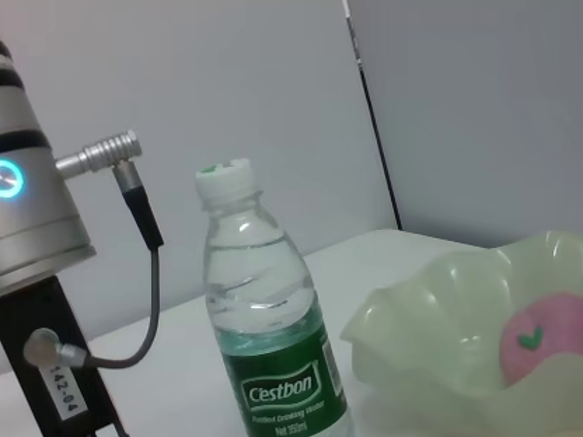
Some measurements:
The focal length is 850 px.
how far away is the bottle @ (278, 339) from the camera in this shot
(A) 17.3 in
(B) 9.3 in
A
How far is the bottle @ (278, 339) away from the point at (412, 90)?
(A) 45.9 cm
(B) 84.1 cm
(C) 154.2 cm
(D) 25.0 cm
A
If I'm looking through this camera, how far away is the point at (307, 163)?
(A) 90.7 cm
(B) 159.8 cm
A
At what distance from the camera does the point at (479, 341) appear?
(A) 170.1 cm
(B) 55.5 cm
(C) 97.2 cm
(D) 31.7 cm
B
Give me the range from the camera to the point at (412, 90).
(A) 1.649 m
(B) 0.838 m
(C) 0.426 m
B
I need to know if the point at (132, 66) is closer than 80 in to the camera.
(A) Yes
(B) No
A
